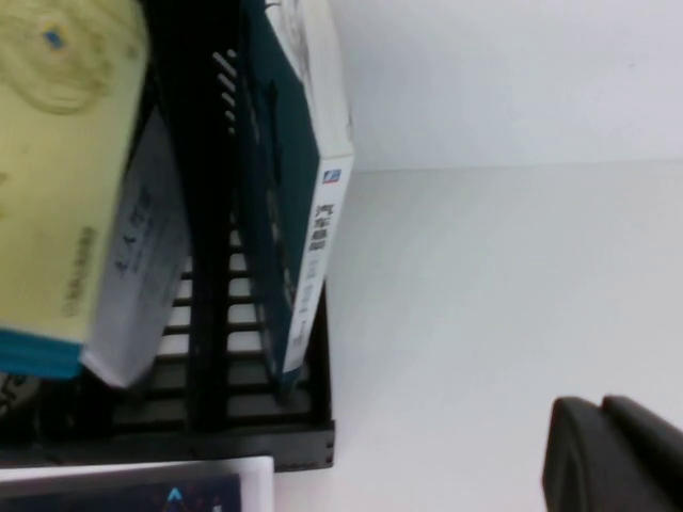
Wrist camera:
Query: Can you tell me which is farther away, the spot at (471, 443) or the spot at (533, 244)?
Result: I'd go with the spot at (533, 244).
Query: How far away from the viewer does the spot at (481, 31) sit?
Result: Close to 472 millimetres.
Query: In this picture, how far from the camera is the spot at (479, 453)?
Result: Estimated at 463 millimetres.
Query: Given the spot at (651, 240) and the spot at (472, 37), return the one farther from the camera.
Result: It would be the spot at (651, 240).
Query: From this vantage point, how far off is the spot at (604, 280)?
Result: About 541 millimetres.
